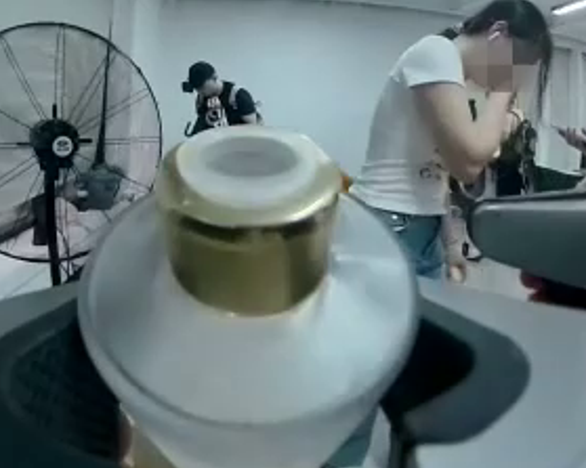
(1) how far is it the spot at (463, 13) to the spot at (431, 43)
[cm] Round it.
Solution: Roughly 413 cm.
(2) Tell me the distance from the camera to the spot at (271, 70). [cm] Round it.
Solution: Roughly 328 cm.
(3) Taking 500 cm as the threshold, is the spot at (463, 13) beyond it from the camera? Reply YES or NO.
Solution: NO.
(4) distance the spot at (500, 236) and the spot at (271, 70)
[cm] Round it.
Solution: Roughly 366 cm.
